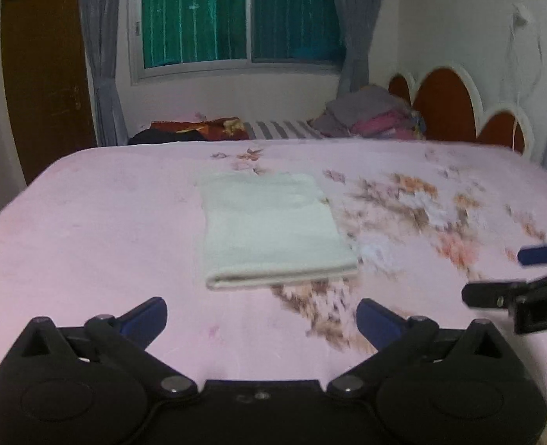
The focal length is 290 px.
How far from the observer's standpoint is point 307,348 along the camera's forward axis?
250 millimetres

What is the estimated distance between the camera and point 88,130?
167.5cm

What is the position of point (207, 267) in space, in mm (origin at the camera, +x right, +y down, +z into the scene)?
(-78, 53, 334)

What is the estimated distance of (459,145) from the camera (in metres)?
0.849

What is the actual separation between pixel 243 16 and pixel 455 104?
1468 mm

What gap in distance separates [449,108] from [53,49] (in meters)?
2.600

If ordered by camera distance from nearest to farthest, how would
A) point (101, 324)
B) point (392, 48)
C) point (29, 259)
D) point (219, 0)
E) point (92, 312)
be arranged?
point (101, 324) → point (92, 312) → point (29, 259) → point (219, 0) → point (392, 48)

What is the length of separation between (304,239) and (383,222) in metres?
0.142

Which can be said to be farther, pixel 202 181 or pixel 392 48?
pixel 392 48

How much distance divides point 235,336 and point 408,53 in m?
2.206

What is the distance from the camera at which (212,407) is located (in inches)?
2.00

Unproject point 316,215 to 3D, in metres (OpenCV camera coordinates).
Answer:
(0.065, -0.011, 0.439)

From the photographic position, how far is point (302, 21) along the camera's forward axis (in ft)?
5.574

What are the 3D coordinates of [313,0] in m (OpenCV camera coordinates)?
(0.300, -1.596, 1.617)

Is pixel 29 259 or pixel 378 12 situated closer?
pixel 29 259

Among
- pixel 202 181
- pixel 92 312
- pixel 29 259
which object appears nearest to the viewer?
pixel 92 312

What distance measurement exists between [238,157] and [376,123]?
3.832 feet

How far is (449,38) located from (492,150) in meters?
0.935

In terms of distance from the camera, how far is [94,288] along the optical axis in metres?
0.295

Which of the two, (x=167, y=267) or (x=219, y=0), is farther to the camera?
(x=219, y=0)

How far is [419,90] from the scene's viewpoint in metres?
1.576

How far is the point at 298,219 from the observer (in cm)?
42.8

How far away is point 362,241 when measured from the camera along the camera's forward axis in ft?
1.273
